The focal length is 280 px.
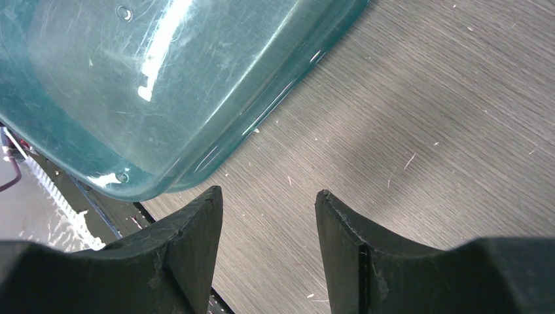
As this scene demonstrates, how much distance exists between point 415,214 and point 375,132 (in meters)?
0.08

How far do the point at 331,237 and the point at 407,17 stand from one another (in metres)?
0.21

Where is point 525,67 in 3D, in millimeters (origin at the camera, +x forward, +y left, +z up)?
(205, -185, 68)

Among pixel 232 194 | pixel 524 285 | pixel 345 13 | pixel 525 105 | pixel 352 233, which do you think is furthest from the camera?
pixel 232 194

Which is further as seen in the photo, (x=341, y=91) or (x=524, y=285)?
(x=341, y=91)

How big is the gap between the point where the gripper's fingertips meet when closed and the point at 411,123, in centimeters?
15.9

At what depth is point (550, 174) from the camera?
0.21 meters

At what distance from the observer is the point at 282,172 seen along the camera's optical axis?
0.29 m

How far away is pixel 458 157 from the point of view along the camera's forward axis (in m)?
0.23

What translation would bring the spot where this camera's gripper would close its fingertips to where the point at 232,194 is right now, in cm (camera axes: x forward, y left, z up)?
(17.4, 4.5, -2.1)

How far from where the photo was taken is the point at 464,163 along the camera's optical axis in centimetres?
22.8

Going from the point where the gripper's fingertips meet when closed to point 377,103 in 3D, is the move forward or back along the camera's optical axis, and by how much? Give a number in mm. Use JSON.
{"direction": "forward", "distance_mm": 100}

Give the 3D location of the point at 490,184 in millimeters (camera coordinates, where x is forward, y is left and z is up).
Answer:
(222, -172, -19)

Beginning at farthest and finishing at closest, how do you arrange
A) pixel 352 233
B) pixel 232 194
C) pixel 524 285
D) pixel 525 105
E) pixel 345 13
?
pixel 232 194, pixel 345 13, pixel 525 105, pixel 352 233, pixel 524 285

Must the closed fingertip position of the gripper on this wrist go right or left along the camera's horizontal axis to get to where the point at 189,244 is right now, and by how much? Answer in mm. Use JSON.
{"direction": "left", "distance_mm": 24}

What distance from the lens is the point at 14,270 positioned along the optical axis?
0.03 metres

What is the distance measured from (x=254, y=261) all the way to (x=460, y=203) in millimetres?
212

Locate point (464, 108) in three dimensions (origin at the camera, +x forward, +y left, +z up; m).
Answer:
(0.224, -0.152, 0.042)

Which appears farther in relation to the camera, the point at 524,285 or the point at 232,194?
the point at 232,194

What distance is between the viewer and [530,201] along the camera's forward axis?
21.3 centimetres

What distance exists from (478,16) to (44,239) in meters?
0.67

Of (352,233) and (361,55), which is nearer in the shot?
(352,233)

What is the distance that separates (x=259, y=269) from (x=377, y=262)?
278 mm

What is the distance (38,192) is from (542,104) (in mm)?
670

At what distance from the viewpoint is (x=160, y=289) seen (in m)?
0.07

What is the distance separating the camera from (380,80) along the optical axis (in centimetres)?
24.7

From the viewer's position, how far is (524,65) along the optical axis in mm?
205
